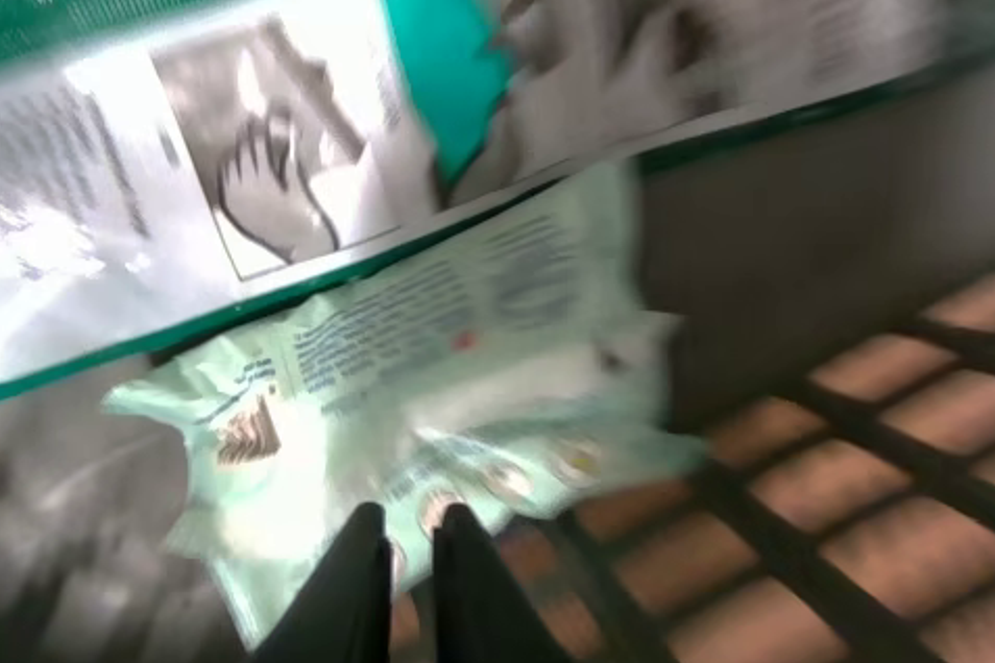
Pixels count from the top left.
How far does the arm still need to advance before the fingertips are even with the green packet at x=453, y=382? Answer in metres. 0.07
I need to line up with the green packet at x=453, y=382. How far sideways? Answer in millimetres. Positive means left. -12
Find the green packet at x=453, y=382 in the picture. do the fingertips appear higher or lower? lower
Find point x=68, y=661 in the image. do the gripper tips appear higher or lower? higher
